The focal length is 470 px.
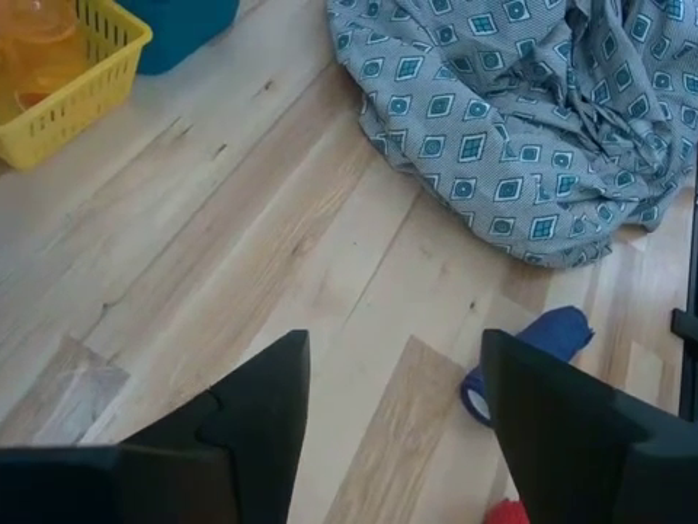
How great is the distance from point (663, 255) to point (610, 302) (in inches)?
4.22

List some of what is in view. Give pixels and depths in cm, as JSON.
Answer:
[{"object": "yellow tray", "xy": [37, 73], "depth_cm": 29.4}]

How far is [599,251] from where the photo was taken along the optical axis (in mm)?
398

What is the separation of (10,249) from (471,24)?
1.187 feet

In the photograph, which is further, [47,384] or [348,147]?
[348,147]

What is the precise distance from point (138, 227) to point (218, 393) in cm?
25.1

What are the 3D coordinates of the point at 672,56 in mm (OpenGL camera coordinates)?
(270, 171, -384)

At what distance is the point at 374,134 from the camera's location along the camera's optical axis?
14.86 inches

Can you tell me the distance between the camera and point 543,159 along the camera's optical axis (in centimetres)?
37.7

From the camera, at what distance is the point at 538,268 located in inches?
15.45

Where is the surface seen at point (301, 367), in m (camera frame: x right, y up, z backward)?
(-0.009, -0.020, -0.090)

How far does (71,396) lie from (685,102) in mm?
510

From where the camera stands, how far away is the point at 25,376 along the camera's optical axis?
9.55 inches

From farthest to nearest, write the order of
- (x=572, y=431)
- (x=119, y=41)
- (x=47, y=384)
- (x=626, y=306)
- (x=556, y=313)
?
1. (x=626, y=306)
2. (x=556, y=313)
3. (x=119, y=41)
4. (x=47, y=384)
5. (x=572, y=431)

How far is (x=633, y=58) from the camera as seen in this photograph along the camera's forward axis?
37.9cm

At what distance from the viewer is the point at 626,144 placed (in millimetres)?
405

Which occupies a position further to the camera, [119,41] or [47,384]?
[119,41]

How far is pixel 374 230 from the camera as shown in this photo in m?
0.353
